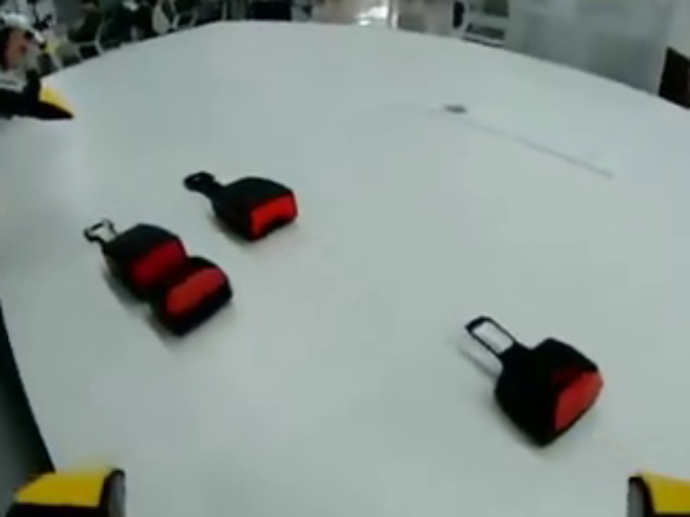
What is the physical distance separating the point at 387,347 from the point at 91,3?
6.560 meters

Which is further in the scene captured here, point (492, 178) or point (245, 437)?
point (492, 178)

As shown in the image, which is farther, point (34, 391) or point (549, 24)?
point (549, 24)

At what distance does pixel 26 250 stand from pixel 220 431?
322 mm

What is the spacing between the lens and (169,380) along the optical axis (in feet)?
0.823

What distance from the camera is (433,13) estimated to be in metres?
4.817

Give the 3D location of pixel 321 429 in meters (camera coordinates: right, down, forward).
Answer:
(-0.012, 0.090, 0.223)

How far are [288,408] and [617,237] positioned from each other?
1.058 feet

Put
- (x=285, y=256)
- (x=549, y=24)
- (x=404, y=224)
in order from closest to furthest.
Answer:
(x=285, y=256), (x=404, y=224), (x=549, y=24)

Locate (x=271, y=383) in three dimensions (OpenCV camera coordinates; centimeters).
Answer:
(-4.3, 7.2, 24.9)

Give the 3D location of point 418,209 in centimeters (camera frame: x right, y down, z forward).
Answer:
(6.5, -4.3, 39.2)

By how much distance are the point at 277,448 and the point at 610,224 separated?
353 mm

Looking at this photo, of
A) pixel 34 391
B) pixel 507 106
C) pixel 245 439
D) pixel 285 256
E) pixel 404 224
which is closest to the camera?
pixel 245 439

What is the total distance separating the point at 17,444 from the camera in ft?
0.734

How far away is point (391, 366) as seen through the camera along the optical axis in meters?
0.256

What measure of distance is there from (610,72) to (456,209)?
0.854 m

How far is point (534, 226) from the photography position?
36.9 cm

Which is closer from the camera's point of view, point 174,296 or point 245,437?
point 245,437

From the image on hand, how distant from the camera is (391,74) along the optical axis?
30.98 inches

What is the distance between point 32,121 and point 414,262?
95.1 cm

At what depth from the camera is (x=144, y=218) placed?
1.325ft

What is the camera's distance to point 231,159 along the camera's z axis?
49.9cm

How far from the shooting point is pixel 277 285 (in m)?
0.318
